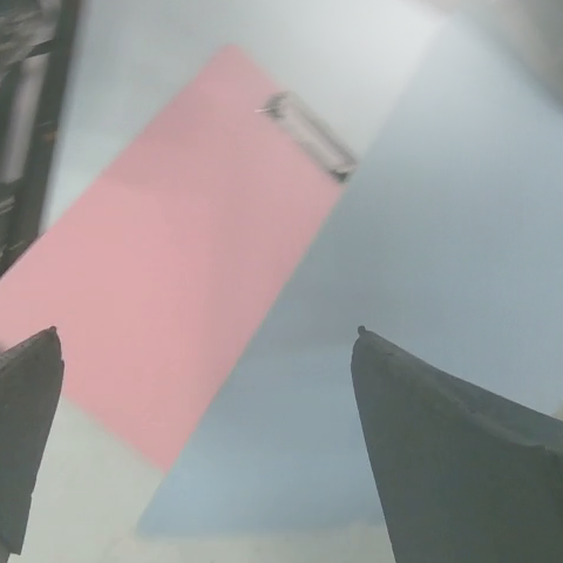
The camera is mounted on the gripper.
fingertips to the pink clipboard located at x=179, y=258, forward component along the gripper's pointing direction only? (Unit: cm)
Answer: 18.2 centimeters
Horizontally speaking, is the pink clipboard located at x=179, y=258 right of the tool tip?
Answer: no
